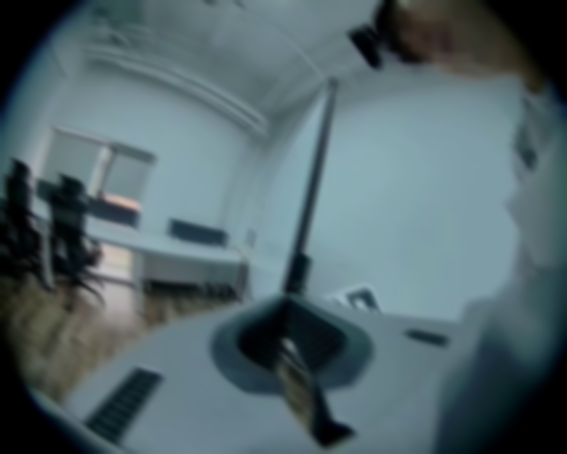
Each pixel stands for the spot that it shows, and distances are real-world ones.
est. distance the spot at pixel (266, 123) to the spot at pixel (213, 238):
1.9m
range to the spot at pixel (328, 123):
0.3m
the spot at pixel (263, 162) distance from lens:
2.2m
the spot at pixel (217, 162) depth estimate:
1.8m
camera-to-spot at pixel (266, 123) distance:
1.7m
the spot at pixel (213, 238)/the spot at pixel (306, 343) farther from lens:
the spot at pixel (213, 238)
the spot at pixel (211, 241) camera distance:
1.8m
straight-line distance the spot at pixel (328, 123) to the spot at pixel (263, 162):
2.2m
